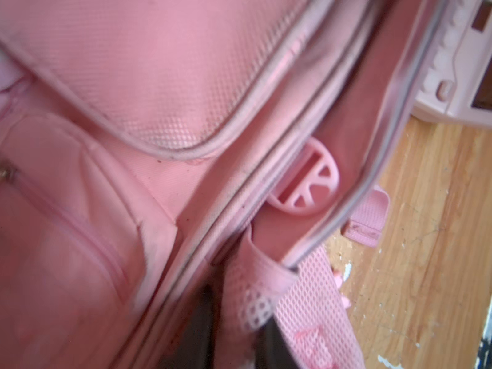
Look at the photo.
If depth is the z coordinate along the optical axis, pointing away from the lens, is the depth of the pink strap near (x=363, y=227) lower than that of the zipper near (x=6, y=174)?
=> no
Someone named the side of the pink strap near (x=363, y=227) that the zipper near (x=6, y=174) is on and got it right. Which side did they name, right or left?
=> left
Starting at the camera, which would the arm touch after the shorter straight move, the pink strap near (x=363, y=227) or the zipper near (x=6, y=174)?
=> the zipper
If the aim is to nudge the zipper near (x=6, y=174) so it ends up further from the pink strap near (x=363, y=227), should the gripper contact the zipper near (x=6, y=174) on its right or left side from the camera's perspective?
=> right
